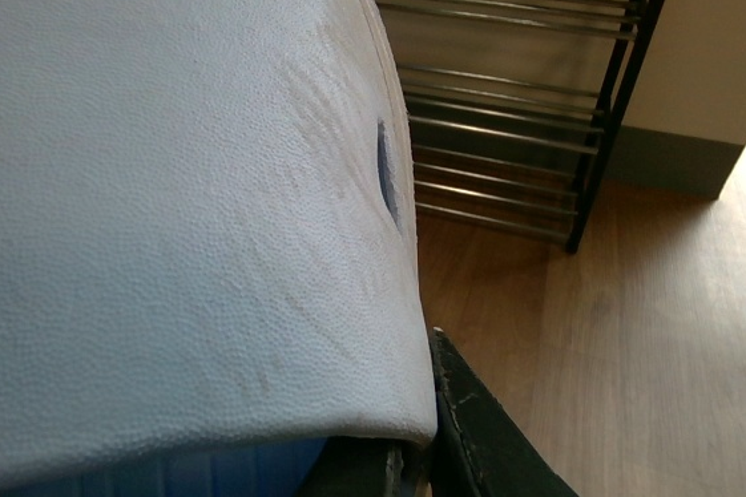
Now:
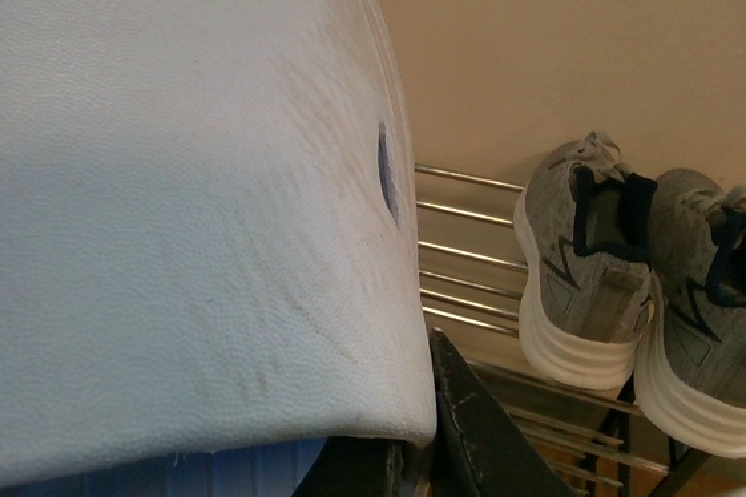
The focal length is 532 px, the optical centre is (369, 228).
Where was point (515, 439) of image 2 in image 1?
on the gripper
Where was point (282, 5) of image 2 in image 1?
moved
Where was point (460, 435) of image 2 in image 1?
on the gripper
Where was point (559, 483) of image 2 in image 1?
on the gripper
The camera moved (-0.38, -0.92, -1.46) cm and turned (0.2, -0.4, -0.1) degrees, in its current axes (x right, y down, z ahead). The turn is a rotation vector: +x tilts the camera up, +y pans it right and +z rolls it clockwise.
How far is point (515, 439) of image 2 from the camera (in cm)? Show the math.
Same point in image 1: it moves with the camera, so can't triangulate
Estimated depth ~ 6.9 cm
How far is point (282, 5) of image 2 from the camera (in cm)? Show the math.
Same point in image 1: it moved, so can't triangulate
Estimated depth ~ 8.0 cm
